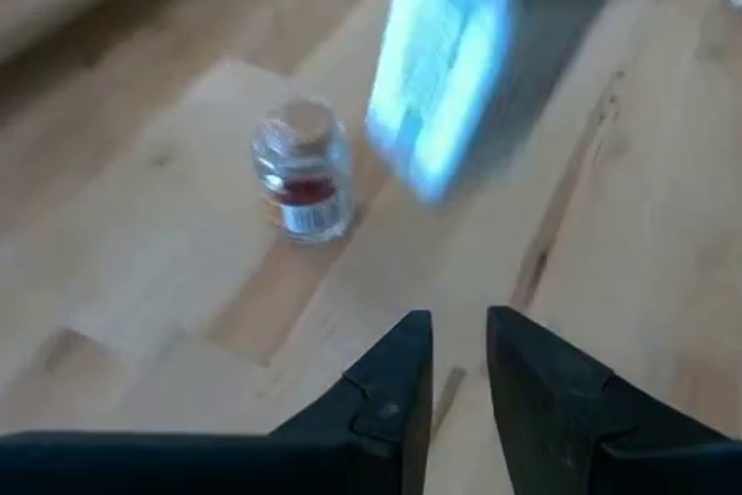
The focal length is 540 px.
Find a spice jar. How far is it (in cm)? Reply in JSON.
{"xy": [302, 157], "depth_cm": 21.1}
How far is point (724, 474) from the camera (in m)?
0.037
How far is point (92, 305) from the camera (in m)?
0.227
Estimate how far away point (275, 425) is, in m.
0.202
